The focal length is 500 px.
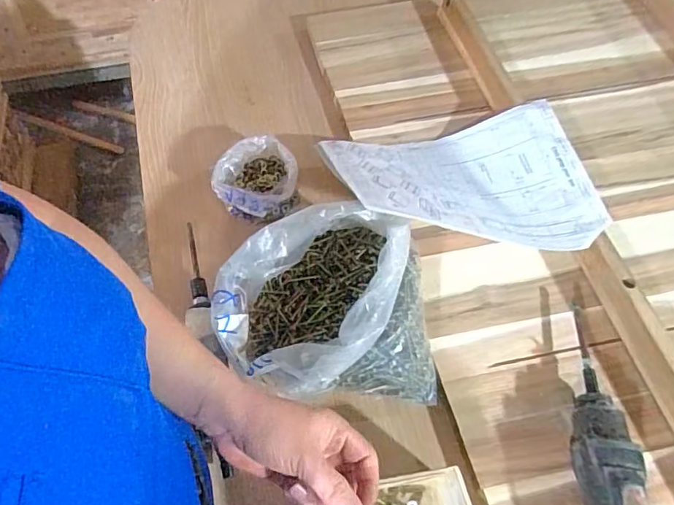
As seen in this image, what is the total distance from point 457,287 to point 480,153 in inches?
7.32

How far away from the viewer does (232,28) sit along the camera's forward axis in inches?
31.22

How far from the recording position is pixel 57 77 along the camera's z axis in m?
1.520

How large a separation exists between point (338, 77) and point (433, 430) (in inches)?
19.37

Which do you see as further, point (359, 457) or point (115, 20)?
point (115, 20)

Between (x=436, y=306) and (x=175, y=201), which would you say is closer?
(x=436, y=306)

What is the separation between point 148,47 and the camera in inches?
30.08

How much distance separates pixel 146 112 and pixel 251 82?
160 mm

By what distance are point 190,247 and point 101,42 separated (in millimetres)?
1249

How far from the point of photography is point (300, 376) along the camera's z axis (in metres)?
0.456

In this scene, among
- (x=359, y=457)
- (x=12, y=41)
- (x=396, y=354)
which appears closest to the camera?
(x=359, y=457)

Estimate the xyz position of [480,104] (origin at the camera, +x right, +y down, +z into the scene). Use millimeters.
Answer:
(193, -205, 732)

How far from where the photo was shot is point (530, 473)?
501 millimetres

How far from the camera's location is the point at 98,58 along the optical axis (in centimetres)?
150.6

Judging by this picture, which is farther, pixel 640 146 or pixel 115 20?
pixel 115 20

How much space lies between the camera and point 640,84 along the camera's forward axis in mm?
787

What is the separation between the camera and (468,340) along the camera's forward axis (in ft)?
1.841

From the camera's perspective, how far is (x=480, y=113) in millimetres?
725

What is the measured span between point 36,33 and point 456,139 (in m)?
1.426

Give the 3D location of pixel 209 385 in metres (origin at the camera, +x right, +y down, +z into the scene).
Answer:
(-0.091, 0.094, 0.347)

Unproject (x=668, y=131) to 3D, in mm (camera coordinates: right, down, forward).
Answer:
(434, -161, 739)

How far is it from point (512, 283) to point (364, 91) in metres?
0.336

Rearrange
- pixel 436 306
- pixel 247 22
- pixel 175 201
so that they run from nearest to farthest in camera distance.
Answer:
pixel 436 306 < pixel 175 201 < pixel 247 22
